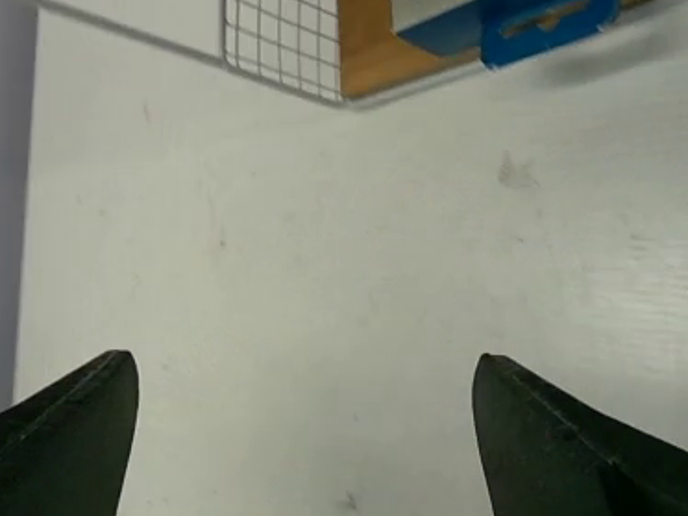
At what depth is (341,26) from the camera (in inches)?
13.98

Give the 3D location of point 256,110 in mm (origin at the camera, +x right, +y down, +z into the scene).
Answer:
(-51, -85, 418)

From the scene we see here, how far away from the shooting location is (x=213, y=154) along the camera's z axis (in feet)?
1.45

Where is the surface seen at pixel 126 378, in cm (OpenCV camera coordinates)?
(-4.4, 2.4, 14.3)

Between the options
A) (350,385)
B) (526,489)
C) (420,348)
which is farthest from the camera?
(350,385)

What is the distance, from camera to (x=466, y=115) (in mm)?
319

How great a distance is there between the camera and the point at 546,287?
288 millimetres

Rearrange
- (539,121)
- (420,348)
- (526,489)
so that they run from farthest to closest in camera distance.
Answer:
1. (420,348)
2. (539,121)
3. (526,489)

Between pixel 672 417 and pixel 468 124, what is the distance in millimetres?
142

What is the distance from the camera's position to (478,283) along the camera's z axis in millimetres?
309

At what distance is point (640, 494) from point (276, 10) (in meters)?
0.38

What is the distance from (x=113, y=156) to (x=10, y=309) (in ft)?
0.77

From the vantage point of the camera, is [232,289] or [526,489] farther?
[232,289]

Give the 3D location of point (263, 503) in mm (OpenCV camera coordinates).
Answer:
(-44, 133, 389)

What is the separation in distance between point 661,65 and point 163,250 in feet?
1.04

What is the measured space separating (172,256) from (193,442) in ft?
0.39

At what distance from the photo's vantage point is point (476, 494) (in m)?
0.30

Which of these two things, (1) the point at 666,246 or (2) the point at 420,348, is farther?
(2) the point at 420,348

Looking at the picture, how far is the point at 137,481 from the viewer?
0.47m

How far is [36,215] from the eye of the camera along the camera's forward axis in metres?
0.61

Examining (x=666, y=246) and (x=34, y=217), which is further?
(x=34, y=217)

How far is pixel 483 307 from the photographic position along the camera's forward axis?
30.7 cm

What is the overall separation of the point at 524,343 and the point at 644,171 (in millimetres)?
79
